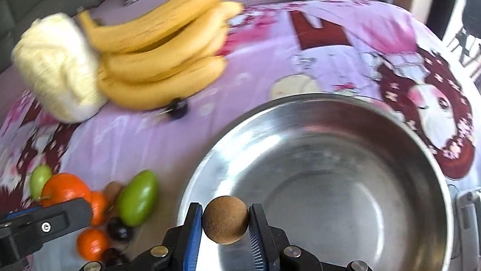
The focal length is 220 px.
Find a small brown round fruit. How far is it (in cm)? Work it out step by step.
Position in the image: (225, 216)
Edge pixels: (225, 195), (225, 244)
Apparent span = 244 - 195 = 49 px
Real span ≈ 2.6 cm
Depth = focal length * real span / apparent span = 220 * 2.6 / 49 = 11.7 cm
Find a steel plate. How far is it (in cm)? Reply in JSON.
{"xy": [353, 186], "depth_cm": 17.0}
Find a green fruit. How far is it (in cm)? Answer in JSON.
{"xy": [134, 203], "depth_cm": 18.4}
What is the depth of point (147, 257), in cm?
7.3
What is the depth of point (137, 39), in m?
0.216
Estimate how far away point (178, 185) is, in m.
0.208
